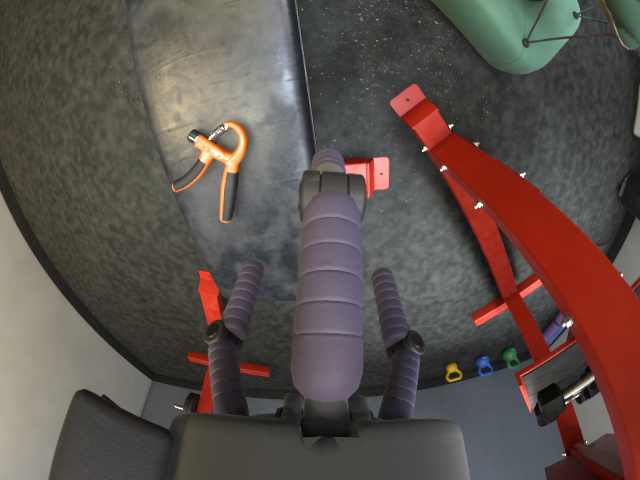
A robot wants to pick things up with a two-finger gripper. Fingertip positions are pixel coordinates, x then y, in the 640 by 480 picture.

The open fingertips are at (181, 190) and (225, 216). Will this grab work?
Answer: No

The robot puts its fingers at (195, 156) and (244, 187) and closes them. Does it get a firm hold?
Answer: Yes

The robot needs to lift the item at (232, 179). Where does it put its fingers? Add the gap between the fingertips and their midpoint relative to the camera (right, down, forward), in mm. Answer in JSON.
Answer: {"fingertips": [[195, 153], [246, 181]], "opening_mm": 90, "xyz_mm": [-145, -106, 338]}

